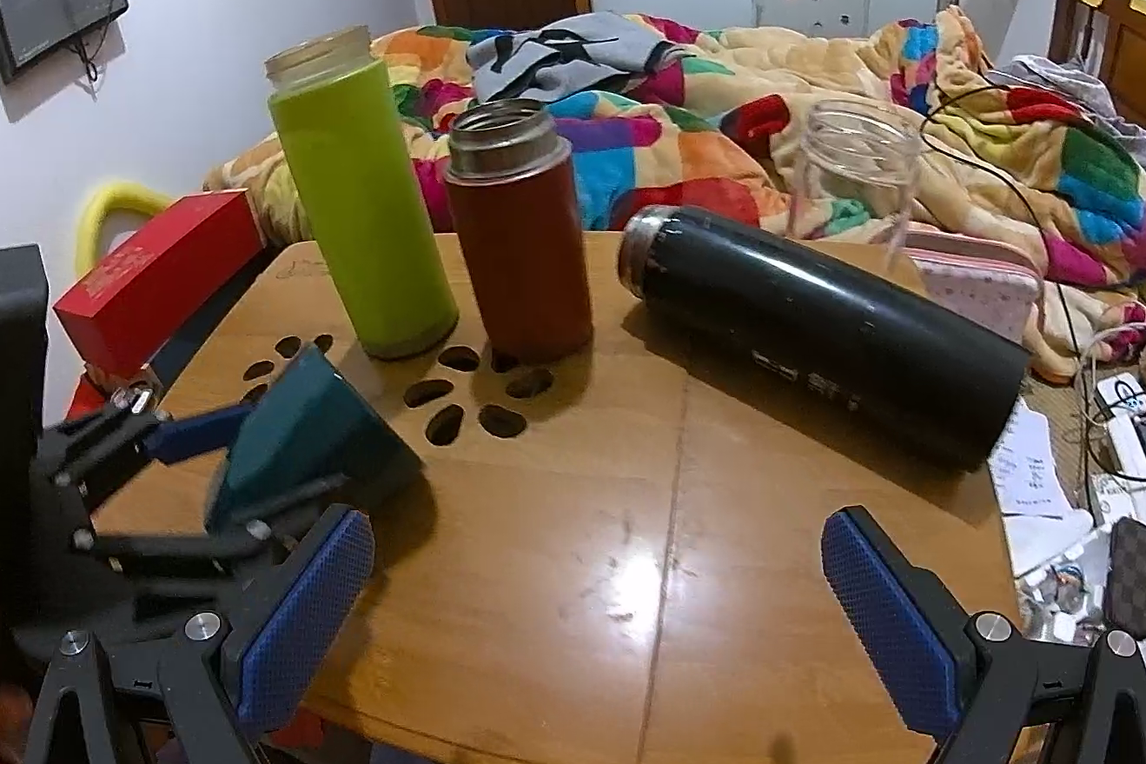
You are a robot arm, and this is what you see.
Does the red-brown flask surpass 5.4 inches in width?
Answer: no
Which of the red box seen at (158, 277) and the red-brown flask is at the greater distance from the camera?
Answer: the red box
